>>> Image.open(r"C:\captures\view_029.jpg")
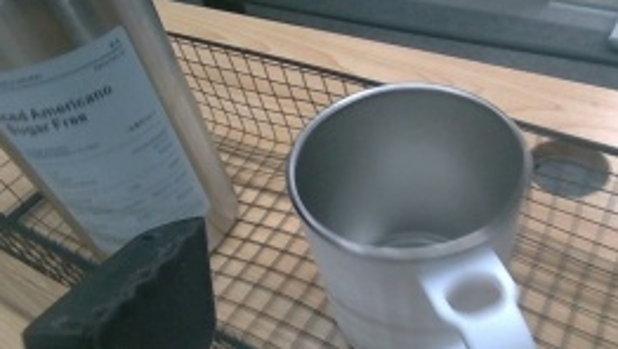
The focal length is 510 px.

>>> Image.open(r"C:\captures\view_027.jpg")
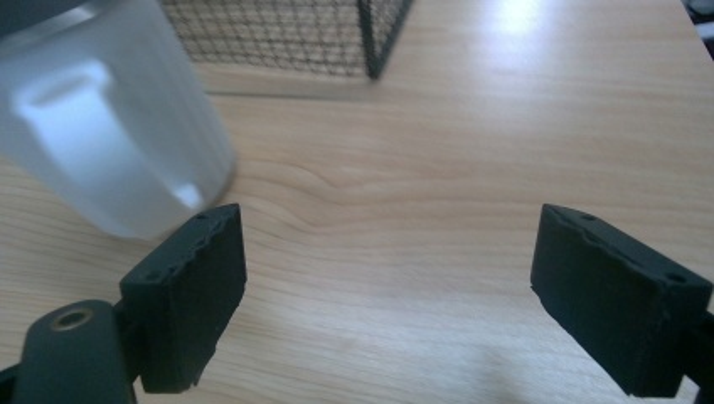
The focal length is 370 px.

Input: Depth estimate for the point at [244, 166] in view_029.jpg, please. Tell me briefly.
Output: 35.0 centimeters or so.
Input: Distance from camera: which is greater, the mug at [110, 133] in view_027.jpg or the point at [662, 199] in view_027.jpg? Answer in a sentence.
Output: The point at [662, 199] in view_027.jpg is the farther one.
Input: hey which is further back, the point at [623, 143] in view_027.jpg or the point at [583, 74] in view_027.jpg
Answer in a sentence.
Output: That's the point at [583, 74] in view_027.jpg.
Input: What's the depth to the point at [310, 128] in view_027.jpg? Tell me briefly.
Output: Roughly 22.3 centimeters from the viewpoint.
